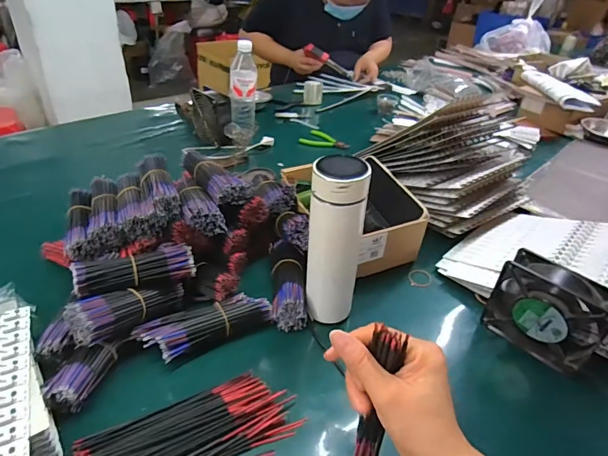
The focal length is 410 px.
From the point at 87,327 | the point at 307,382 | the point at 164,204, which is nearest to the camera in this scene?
the point at 87,327

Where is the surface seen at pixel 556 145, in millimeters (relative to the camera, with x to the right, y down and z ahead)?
(712, -233, 1191)

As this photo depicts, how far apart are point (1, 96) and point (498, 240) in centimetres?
201.4

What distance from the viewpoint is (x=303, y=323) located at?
53.8 cm

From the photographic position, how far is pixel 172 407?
427 millimetres

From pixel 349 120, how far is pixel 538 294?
0.860 metres

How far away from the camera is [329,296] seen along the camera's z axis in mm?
531

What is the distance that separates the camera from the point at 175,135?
0.968 metres

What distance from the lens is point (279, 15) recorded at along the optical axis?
57.08 inches

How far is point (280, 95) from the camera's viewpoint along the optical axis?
1431mm

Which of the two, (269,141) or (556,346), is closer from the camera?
(556,346)

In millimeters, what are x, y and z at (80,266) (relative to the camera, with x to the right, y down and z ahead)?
(-271, 46, 477)

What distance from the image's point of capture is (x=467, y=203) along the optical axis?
0.691 meters

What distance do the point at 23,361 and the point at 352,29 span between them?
4.616 ft

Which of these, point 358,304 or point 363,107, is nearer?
point 358,304

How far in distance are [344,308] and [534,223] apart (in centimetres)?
41.7

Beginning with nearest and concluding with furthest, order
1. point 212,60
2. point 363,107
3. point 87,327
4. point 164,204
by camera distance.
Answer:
point 87,327 → point 164,204 → point 363,107 → point 212,60

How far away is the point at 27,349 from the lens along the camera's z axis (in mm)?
425

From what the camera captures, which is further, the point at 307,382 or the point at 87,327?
the point at 307,382

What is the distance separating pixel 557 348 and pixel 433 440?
0.307 m

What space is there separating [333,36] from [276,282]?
1.145 metres

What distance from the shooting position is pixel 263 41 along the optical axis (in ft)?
4.727

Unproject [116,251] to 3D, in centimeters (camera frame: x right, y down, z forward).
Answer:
(-26.0, 3.3, 54.5)
